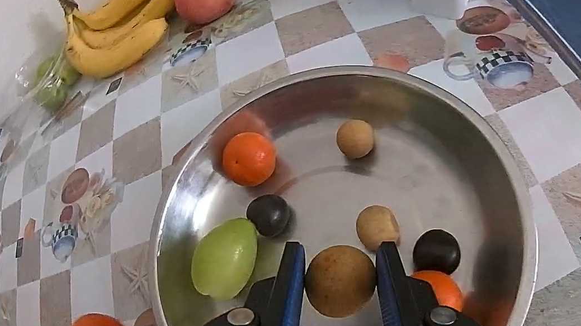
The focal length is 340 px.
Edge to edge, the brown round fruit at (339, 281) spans 2.6cm.
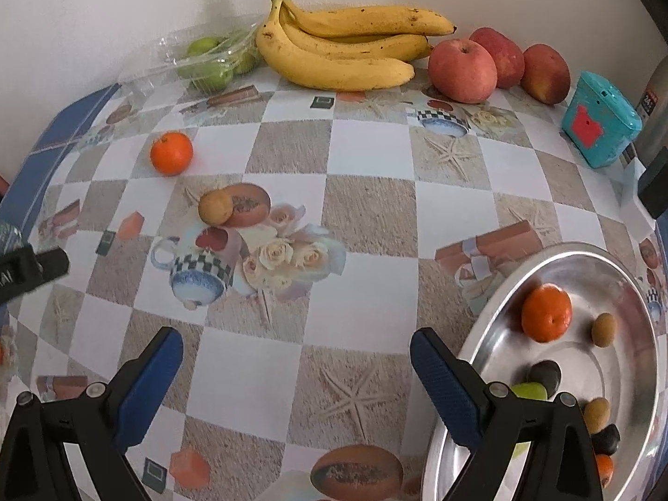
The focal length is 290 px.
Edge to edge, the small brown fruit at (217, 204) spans 2.5cm.
